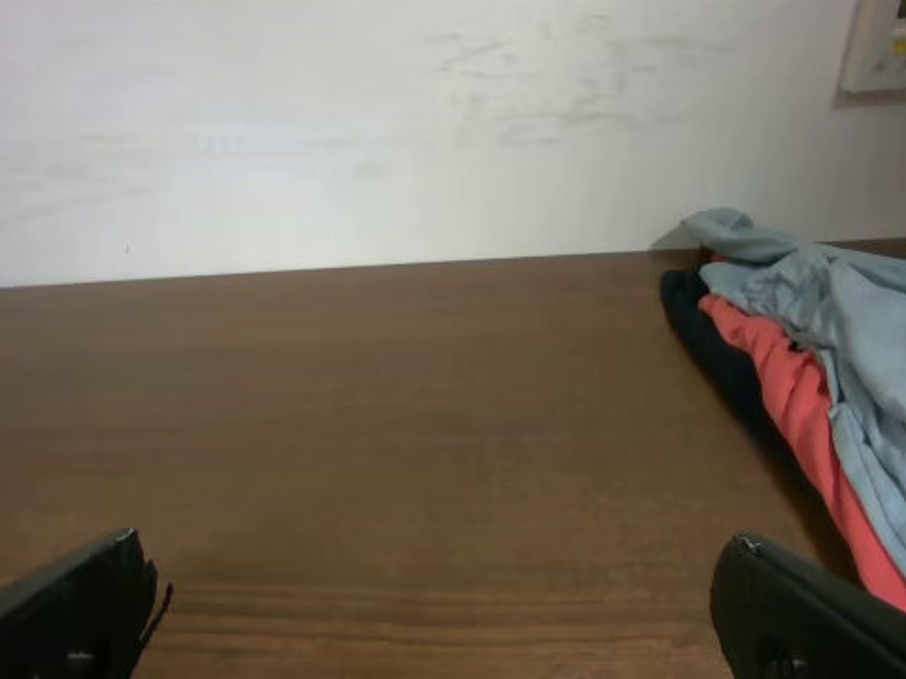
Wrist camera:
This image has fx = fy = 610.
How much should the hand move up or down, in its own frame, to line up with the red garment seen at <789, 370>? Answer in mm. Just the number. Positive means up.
-94
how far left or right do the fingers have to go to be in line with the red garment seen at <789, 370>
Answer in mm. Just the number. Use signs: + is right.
+208
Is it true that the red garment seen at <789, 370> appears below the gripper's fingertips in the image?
no
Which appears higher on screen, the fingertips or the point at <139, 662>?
the fingertips
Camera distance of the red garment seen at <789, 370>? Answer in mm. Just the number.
355
